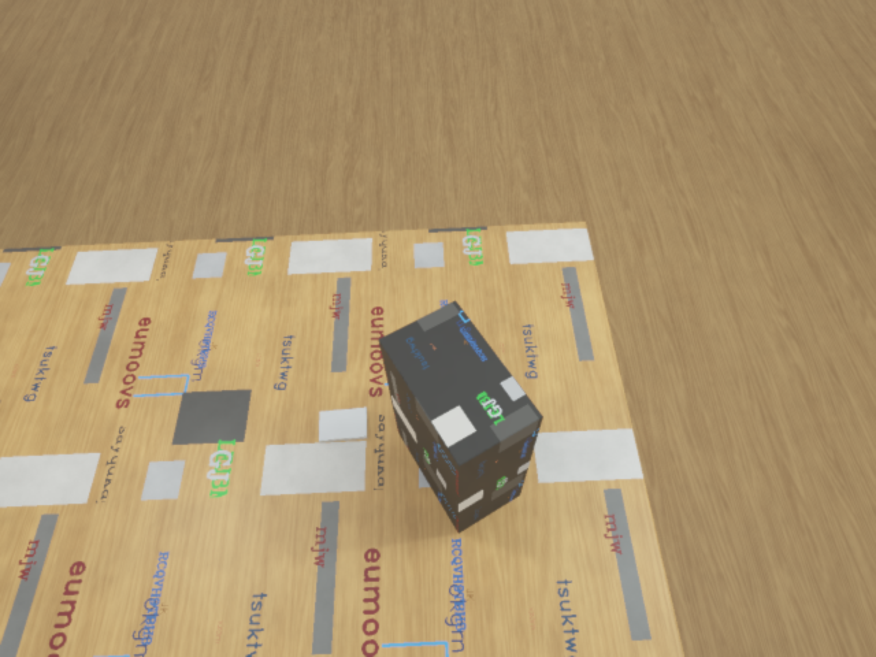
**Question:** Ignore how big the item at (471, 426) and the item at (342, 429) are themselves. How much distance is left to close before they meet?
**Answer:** 4 cm

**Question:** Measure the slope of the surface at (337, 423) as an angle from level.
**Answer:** 0 degrees

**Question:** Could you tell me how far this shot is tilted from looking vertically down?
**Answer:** 33 degrees

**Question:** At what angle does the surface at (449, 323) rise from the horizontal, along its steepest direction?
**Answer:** 0 degrees

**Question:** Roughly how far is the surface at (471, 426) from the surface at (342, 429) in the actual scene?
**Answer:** 27 cm

